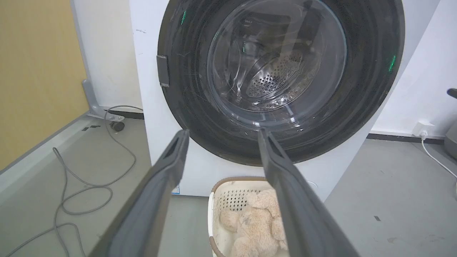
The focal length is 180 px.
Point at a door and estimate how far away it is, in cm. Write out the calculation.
Position in the image: (185, 78)
Opposite edges: (160, 83), (392, 83)
Size in the image = 392 - 160 = 232 px
Real size ≈ 48.7 cm
Distance = focal length · real size / size in the image = 180 · 48.7 / 232 = 37.8 cm
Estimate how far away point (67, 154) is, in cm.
78.0
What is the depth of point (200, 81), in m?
0.400
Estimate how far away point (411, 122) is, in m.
1.072
